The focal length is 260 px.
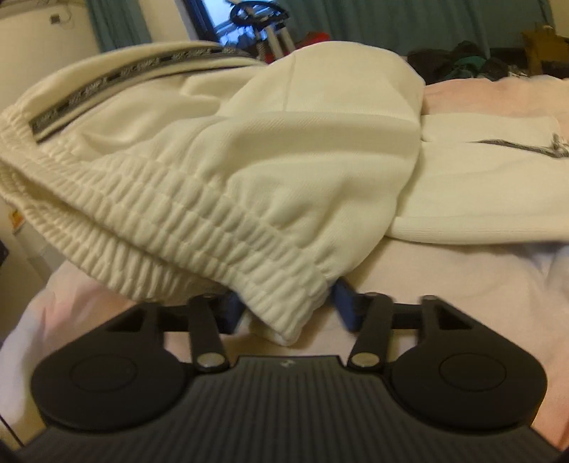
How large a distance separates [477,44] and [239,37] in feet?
4.91

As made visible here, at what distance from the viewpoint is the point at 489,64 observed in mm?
721

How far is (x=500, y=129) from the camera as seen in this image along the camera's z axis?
229 mm

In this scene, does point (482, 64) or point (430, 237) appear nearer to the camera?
point (430, 237)

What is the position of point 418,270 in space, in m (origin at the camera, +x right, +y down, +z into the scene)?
(0.077, 0.028, 0.142)

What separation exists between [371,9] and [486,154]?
1.38 meters

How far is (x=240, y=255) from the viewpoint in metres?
0.11

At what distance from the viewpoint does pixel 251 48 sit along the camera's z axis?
1.39 m

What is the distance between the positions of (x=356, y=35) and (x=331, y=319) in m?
1.50

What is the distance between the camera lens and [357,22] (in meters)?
1.08

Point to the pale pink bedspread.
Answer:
(462, 285)

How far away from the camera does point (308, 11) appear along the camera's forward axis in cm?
108.4

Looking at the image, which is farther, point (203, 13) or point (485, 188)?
point (203, 13)

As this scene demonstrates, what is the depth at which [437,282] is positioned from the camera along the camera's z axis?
130 millimetres

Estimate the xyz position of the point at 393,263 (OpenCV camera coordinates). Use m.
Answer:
(0.065, 0.025, 0.155)

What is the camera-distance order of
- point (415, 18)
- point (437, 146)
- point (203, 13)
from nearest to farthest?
point (437, 146) → point (415, 18) → point (203, 13)

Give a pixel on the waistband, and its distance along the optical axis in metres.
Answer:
(285,303), 0.105 metres

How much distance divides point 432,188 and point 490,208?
5.2 centimetres

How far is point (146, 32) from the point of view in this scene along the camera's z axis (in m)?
1.27
